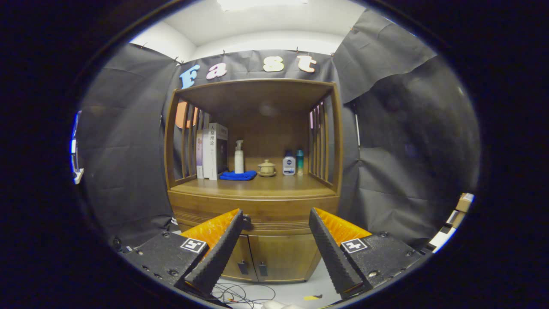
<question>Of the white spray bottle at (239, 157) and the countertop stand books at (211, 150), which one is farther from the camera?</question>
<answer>The white spray bottle.</answer>
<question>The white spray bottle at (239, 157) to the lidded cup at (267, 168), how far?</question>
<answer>About 0.157 metres.</answer>
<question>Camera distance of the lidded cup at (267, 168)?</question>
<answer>About 0.631 metres.</answer>
